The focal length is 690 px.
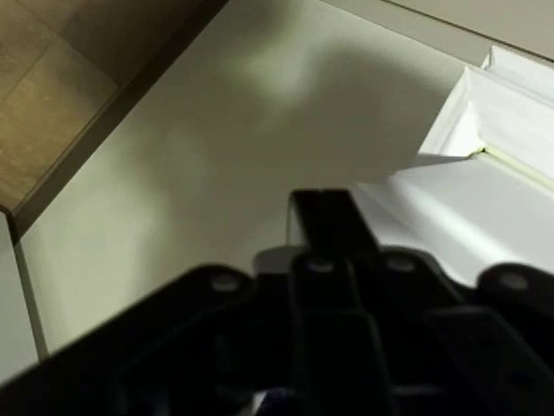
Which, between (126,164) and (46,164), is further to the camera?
(46,164)

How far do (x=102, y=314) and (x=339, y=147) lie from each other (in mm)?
510

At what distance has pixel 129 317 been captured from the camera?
0.363 feet

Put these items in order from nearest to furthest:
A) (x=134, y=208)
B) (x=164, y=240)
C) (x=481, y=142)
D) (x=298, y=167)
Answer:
(x=481, y=142) → (x=298, y=167) → (x=164, y=240) → (x=134, y=208)

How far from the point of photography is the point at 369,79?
3.603ft

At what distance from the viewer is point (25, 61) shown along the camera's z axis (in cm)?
147.1

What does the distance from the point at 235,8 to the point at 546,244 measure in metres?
1.293

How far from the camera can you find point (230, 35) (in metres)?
1.449

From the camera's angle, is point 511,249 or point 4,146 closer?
point 511,249

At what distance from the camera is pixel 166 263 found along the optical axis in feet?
3.826

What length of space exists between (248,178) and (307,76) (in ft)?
0.701

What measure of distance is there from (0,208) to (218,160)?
2.135ft

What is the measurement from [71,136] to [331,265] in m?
1.568

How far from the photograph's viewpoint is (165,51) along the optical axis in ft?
5.210

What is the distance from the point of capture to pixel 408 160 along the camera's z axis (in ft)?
3.159

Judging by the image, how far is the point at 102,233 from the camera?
134.2 cm

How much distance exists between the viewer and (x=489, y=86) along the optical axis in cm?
38.9

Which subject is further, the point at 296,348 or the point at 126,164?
the point at 126,164

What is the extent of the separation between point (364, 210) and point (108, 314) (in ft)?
3.094

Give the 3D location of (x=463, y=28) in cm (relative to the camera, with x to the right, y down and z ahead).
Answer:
(27.2, -26.5, 102.9)

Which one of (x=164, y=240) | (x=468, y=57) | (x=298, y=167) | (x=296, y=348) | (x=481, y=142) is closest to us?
(x=296, y=348)

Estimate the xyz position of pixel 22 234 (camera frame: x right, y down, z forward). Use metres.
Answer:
(-0.592, 0.062, 1.548)

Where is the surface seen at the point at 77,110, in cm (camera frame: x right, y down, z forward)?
(-47.6, -23.1, 158.2)
